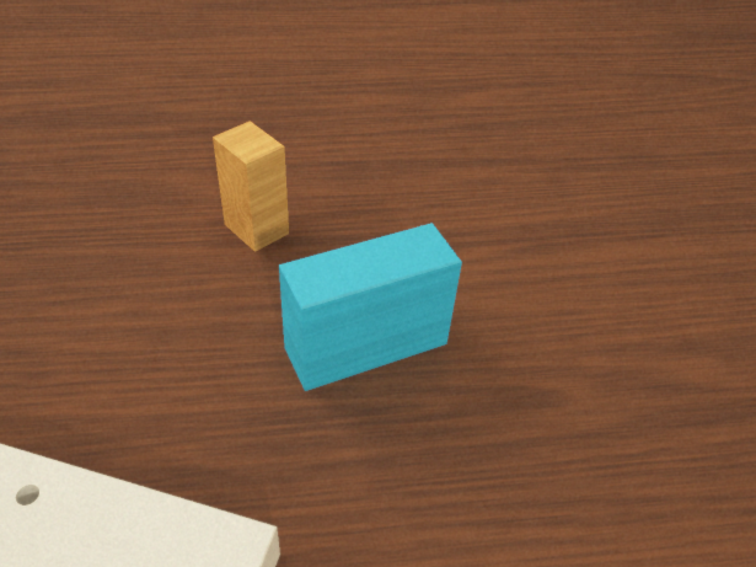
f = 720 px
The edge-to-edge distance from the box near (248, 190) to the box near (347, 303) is 6 cm.
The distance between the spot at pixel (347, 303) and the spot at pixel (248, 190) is 9 cm.
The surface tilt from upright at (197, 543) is 90°.
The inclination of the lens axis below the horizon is 46°.
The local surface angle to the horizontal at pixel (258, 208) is 90°.
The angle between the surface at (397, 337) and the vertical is 0°.
